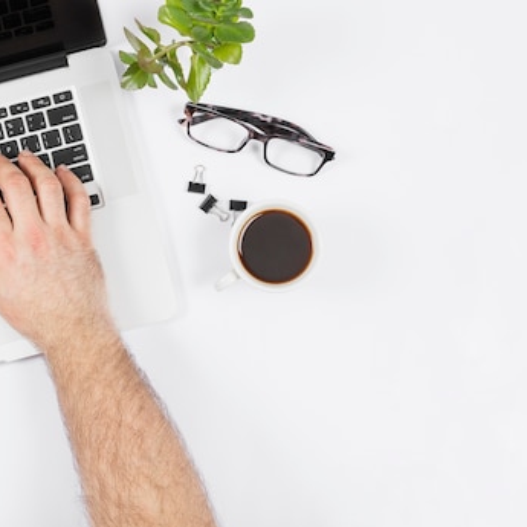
1. Work out how far the spot at pixel 156,408 is from the camera's viewpoint.
(A) 108 cm
(B) 11 cm
(C) 23 cm
(D) 50 cm
(A)
2. How far does the camera sit from the white coffee cup?
(A) 228 cm
(B) 1055 cm
(C) 491 cm
(D) 106 cm
(D)
3. The eyeglasses closer than 80 cm to the lens?
(A) Yes
(B) No
(B)
4. Tell me if the spot at pixel 411,158 is beyond 86 cm from the camera.
(A) Yes
(B) No
(A)
5. I need the actual distance from the white coffee cup at 271,246 to the eyeglasses at 258,129, not the on-screen one.
(A) 11 cm
(B) 6 cm
(C) 3 cm
(D) 1 cm
(A)
6. Distance, the spot at pixel 43,368 to the spot at pixel 329,345?
(A) 25 cm
(B) 46 cm
(A)
